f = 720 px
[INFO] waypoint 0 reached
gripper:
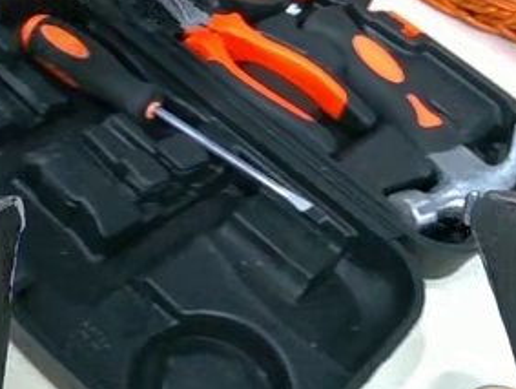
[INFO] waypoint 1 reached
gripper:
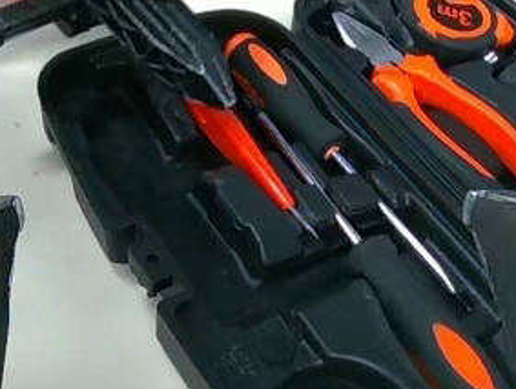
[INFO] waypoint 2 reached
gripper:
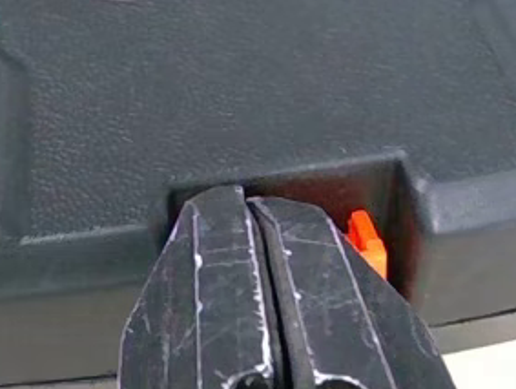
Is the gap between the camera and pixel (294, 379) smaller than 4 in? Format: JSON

{"value": true}

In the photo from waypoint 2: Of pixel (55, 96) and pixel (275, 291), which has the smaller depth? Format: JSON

{"value": "pixel (275, 291)"}

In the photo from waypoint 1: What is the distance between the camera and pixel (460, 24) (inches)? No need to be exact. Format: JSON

{"value_in": 16}

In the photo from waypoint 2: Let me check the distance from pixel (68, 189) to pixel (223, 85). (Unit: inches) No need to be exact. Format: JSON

{"value_in": 1}

